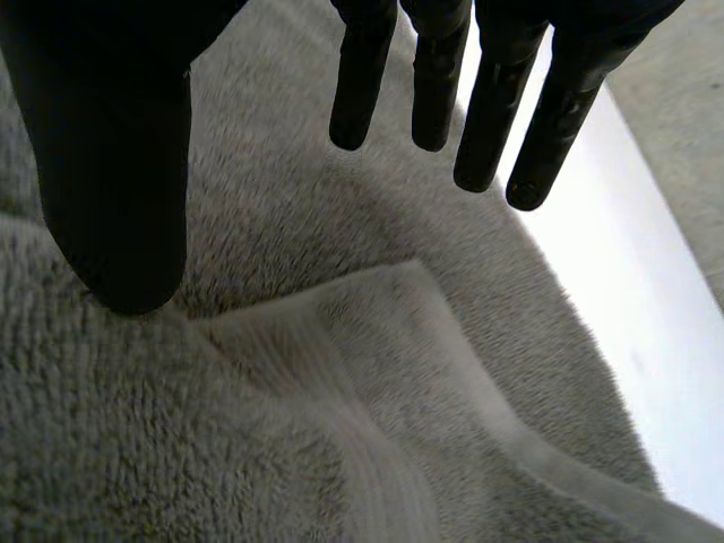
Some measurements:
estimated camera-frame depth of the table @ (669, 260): 469 mm
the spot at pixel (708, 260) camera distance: 511 mm
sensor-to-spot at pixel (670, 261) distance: 470 mm
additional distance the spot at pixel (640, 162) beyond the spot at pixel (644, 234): 115 mm
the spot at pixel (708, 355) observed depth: 420 mm
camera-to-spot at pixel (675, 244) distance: 505 mm
